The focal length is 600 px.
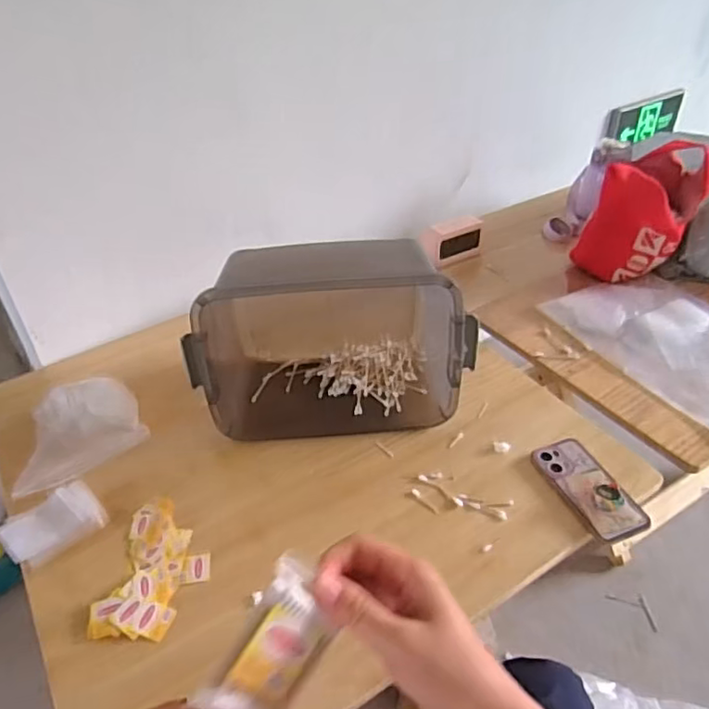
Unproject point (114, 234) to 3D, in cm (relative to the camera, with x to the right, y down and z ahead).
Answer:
(-44.1, -22.1, 111.1)

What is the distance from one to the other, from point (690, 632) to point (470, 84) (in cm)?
127.6

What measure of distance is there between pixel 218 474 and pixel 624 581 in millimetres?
933

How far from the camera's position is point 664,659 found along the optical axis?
3.874ft

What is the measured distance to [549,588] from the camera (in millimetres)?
1299

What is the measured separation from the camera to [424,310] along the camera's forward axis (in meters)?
1.01

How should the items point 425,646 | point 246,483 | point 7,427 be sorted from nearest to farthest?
point 425,646
point 246,483
point 7,427

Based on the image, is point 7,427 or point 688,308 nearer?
point 7,427

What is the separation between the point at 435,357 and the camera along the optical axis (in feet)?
3.29

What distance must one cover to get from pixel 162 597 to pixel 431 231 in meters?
0.89

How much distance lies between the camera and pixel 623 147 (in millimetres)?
1382

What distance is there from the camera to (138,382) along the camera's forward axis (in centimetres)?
108.0

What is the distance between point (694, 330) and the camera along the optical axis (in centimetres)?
110.0

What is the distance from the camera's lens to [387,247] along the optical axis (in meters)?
0.92

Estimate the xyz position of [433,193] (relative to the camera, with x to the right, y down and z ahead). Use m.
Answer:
(0.197, -0.403, 1.520)

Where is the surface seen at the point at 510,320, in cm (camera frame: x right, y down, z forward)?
(29.6, -6.5, 115.3)

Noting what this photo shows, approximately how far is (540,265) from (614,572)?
2.242 feet

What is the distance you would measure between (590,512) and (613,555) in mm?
642

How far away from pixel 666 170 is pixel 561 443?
72.7cm

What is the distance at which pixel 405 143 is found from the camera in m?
1.41

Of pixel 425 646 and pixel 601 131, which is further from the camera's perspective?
pixel 601 131

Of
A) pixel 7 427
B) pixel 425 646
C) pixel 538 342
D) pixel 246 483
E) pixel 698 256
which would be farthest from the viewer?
pixel 698 256

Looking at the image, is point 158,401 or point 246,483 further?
point 158,401
